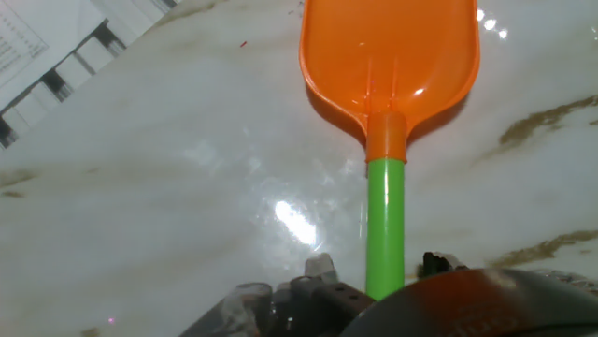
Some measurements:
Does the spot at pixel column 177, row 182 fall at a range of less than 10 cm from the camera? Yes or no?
no
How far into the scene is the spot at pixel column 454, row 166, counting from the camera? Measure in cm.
25.1
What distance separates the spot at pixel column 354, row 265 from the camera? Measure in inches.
9.4
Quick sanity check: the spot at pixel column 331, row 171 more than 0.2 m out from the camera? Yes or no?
yes
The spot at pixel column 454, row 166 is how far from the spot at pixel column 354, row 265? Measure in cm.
8.3
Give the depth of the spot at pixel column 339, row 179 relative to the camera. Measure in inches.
9.9
